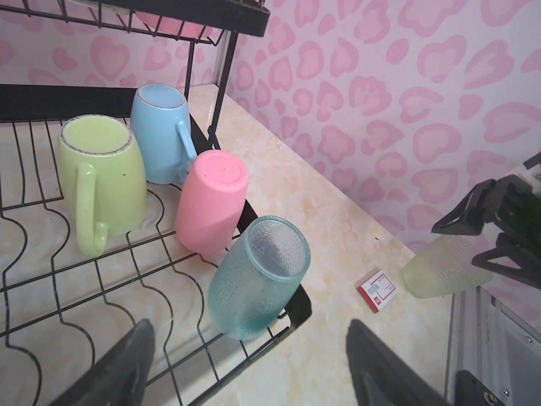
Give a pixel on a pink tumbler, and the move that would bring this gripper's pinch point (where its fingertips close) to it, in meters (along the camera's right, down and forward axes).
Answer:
(209, 204), offset (-0.054, -0.049, 0.131)

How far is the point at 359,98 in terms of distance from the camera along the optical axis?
50.2 cm

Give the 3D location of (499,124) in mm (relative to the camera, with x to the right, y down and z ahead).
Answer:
(368, -119, 405)

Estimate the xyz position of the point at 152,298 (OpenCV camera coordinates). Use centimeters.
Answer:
(-12.7, 9.6, 23.2)

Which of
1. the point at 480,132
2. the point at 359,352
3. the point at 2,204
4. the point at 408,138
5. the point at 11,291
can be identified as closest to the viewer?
the point at 359,352

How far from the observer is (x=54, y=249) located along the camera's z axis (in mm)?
220

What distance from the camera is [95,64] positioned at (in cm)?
40.1

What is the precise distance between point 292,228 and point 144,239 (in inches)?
7.27

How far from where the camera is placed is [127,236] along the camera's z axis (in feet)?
0.844

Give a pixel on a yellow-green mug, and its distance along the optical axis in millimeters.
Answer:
(100, 175), 189 millimeters

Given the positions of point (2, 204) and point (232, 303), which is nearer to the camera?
point (232, 303)

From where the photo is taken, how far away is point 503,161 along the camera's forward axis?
42.2cm

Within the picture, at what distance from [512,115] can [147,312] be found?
58.0 cm

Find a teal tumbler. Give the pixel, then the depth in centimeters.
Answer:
(259, 277), 17.4 centimeters

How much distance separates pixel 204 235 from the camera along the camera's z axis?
0.841ft

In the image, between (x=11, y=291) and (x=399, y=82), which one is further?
(x=399, y=82)

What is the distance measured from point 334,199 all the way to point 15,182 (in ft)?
1.675

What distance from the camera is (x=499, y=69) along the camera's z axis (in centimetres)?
38.0

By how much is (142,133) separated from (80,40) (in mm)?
272

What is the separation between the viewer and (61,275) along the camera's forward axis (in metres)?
0.209

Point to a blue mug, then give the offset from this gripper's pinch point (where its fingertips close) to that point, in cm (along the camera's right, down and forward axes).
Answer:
(158, 137), offset (-12.9, -12.6, 17.2)
